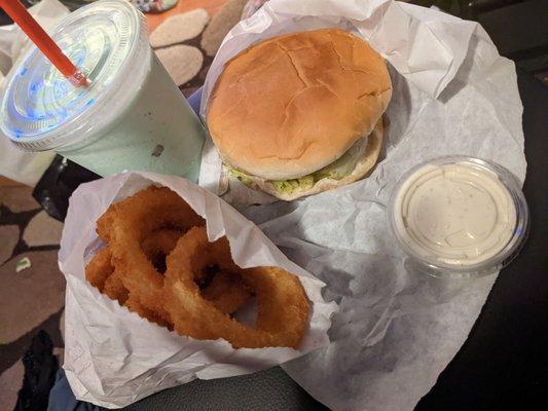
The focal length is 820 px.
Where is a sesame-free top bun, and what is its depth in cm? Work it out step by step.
Location: (297, 103)
Edge pixels: (213, 140), (384, 64)
Span in pixels = sqrt((384 - 213)^2 + (140 - 64)^2) = 187 px
Actual span ≈ 10.8 cm
Distance = focal length * actual span / span in pixels = 820 * 10.8 / 187 = 47.4 cm
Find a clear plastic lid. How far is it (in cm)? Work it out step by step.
Location: (459, 217)
Edge pixels: (389, 210), (527, 224)
Span in pixels = sqrt((527 - 389)^2 + (224 - 210)^2) = 139 px
Actual span ≈ 7.7 cm
Distance = focal length * actual span / span in pixels = 820 * 7.7 / 139 = 45.4 cm
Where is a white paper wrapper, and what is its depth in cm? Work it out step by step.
Location: (139, 343)
Edge pixels: (65, 312), (332, 302)
Span in pixels = sqrt((332 - 65)^2 + (312 - 302)^2) = 267 px
Actual span ≈ 13.7 cm
Distance = focal length * actual span / span in pixels = 820 * 13.7 / 267 = 42.1 cm
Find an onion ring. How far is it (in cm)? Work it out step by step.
Location: (156, 255)
Edge pixels: (99, 230), (247, 300)
Span in pixels = sqrt((247 - 99)^2 + (300 - 230)^2) = 164 px
Actual span ≈ 8.9 cm
Distance = focal length * actual span / span in pixels = 820 * 8.9 / 164 = 44.5 cm
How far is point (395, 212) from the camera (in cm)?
46.7
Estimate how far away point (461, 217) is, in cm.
44.9
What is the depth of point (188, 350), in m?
0.395
